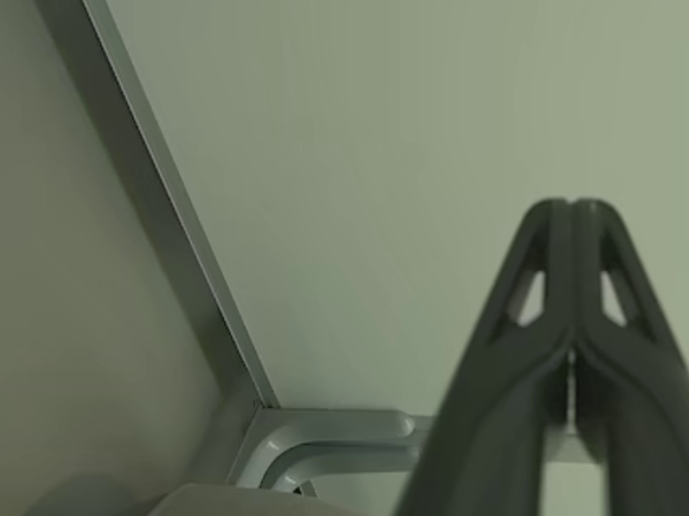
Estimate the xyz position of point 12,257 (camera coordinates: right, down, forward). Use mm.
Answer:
(-267, -4, 735)

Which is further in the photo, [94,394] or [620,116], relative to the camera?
[94,394]

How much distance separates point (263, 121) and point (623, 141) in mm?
319

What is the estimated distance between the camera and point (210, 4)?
66.0 centimetres

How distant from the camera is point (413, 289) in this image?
815mm

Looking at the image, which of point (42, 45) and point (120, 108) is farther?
point (120, 108)

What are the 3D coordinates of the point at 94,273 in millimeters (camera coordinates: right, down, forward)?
(-229, 11, 830)

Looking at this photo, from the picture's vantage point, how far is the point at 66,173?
78.6 cm

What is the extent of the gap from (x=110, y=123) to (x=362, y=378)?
1.248 ft

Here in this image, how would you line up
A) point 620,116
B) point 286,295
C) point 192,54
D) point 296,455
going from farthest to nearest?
1. point 296,455
2. point 286,295
3. point 192,54
4. point 620,116

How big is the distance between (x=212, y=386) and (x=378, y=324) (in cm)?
26.3

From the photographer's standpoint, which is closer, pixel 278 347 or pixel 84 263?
pixel 84 263

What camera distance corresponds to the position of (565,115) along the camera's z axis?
0.628 meters

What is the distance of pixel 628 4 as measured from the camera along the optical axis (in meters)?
0.545

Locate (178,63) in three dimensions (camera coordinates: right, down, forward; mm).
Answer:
(-137, -169, 710)

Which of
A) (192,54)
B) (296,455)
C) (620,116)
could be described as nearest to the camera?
(620,116)

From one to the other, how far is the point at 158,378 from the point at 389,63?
0.465 meters

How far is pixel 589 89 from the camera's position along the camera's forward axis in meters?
0.604

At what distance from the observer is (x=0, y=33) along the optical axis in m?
0.706

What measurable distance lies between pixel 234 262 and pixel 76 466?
23.3cm

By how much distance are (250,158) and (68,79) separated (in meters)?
0.181

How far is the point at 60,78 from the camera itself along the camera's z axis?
2.532 feet

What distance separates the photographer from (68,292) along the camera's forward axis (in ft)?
2.624
